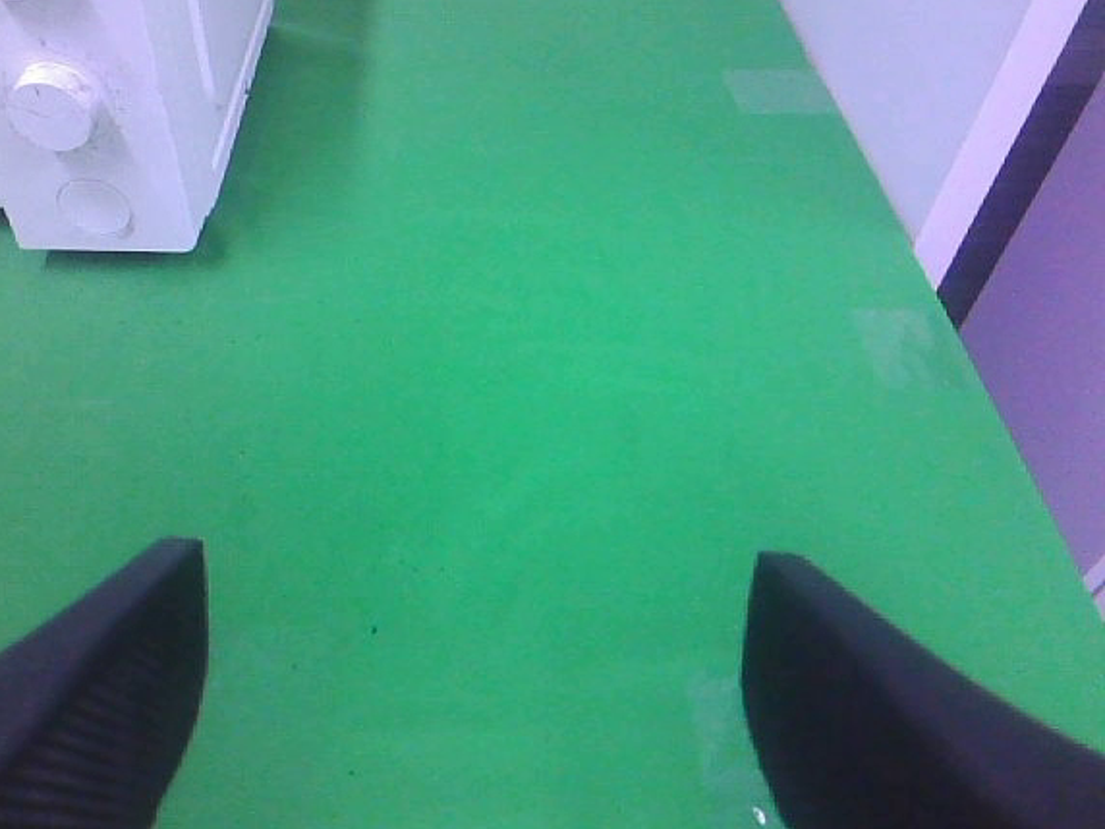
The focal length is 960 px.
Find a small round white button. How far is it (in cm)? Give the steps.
Pixel: (55, 101)
Edges: (35, 143), (72, 69)
Apparent span = √((72 − 35)² + (143 − 69)²) = 83 px
Physical span ≈ 3.9 cm
Distance from the camera = focal length × physical span ÷ apparent span = 960 × 3.9 ÷ 83 = 45.1 cm
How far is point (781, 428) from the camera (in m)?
0.472
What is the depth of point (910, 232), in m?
0.577
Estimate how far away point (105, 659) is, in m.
0.089
